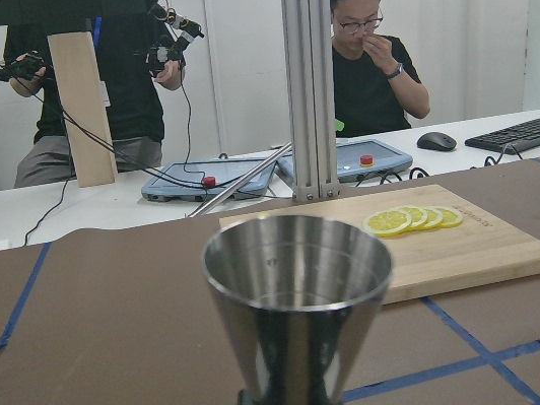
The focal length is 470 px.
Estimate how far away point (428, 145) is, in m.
1.295
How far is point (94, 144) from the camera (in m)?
1.234
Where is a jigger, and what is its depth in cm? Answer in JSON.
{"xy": [299, 282], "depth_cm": 14.4}
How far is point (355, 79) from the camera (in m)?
1.736
